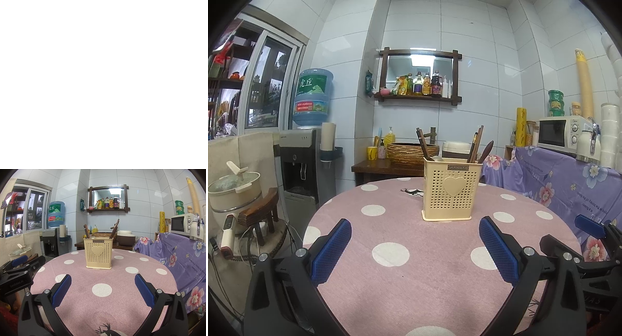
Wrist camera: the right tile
Tell me the distance between the cream utensil holder located at column 451, row 190 and the dark utensils located at column 477, row 145. Report lengths in metres. No need to be exact. Answer: approx 0.16 meters
Find the distance between the cream utensil holder located at column 451, row 190 and the camera. Report lengths in metres. No need to be exact. Answer: Approximately 0.38 meters.
Tell me if the round tabletop located at column 389, row 279 is beyond 0.3 meters from the camera. Answer: Nope.
For this image, determine the depth of the dark utensils located at column 477, row 145. Report lengths in metres. No need to be exact. Answer: That's 0.42 meters.
In three-dimensional space, how far apart are point column 534, row 84 and the round tabletop located at column 389, row 279? Report lengths in metres. No need to be exact. Answer: About 1.73 meters, straight-line.
